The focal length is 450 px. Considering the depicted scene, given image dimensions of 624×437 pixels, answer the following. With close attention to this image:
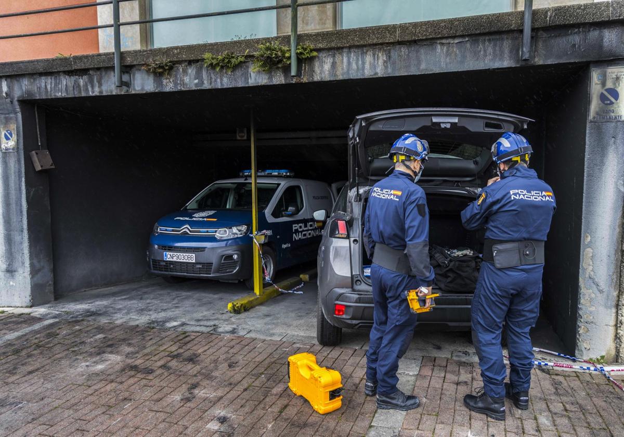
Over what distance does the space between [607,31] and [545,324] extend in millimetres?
3302

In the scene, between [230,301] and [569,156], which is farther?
[230,301]

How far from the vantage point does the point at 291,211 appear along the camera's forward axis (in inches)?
308

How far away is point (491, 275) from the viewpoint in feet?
11.0

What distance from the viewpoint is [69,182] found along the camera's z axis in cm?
713

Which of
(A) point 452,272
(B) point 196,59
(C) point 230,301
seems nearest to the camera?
(A) point 452,272

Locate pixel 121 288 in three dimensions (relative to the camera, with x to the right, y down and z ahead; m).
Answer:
(-3.28, 1.22, 7.70)

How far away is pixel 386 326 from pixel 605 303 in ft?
7.57

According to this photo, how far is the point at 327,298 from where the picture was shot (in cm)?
412

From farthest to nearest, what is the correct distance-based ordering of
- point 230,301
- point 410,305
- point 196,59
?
point 230,301 → point 196,59 → point 410,305

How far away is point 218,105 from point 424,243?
450 cm

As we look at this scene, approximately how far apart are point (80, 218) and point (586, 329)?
23.7ft

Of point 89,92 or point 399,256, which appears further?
point 89,92

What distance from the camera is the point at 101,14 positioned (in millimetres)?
7426

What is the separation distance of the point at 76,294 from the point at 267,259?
3115mm

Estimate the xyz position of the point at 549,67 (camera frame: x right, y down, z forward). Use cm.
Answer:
(238, -150, 446)

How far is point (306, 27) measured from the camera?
6.68m

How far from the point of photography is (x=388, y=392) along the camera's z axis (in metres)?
3.46

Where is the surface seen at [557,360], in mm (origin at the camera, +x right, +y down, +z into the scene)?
(2402, 1390, 4359)

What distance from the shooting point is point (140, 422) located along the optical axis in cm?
334

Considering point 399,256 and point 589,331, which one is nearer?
point 399,256

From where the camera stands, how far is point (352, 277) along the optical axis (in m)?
4.07

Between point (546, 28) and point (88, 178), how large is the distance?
6.89 metres
